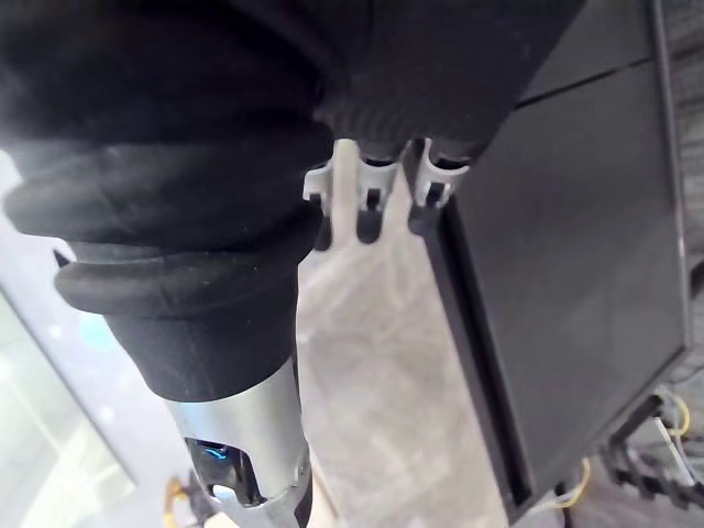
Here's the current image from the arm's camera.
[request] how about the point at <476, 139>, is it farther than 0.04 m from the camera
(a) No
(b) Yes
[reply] b
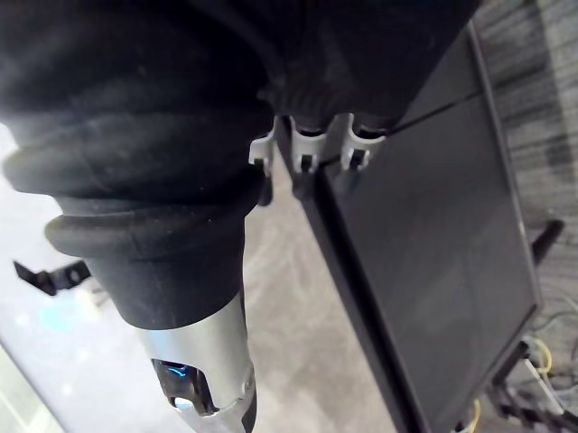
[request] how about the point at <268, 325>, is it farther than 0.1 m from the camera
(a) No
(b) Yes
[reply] b
